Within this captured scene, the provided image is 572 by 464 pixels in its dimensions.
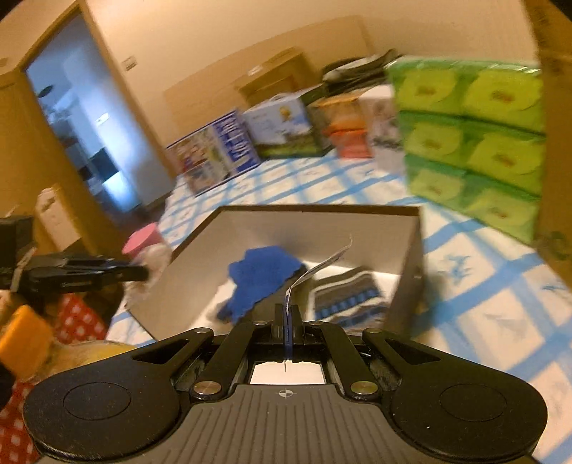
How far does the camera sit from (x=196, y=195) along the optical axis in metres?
0.946

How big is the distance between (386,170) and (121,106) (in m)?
2.967

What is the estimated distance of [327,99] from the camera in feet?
2.084

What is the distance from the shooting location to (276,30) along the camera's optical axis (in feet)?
4.051

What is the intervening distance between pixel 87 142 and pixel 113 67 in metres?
1.742

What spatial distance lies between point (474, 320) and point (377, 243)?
157mm

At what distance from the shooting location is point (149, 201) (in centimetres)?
296.7

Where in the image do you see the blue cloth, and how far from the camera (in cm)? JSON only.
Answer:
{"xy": [264, 275], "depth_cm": 37.3}

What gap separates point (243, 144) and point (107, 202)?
2.851 metres

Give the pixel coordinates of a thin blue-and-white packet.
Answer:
(316, 268)

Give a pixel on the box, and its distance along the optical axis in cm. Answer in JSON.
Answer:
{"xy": [321, 221], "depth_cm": 34.9}

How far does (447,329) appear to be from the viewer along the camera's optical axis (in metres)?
0.255

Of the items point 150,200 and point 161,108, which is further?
point 150,200

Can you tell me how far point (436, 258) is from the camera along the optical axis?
33.5 cm

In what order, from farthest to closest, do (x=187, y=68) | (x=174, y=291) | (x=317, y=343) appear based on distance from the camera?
(x=187, y=68) → (x=174, y=291) → (x=317, y=343)

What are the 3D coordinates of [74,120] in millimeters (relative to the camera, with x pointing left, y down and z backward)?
(2563, -1541, -2203)

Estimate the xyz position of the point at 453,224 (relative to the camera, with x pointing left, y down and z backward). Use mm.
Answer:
(-267, -35, -362)

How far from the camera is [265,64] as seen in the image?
123.3cm

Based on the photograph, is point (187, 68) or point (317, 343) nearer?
point (317, 343)

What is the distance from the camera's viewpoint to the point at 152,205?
300.1 centimetres
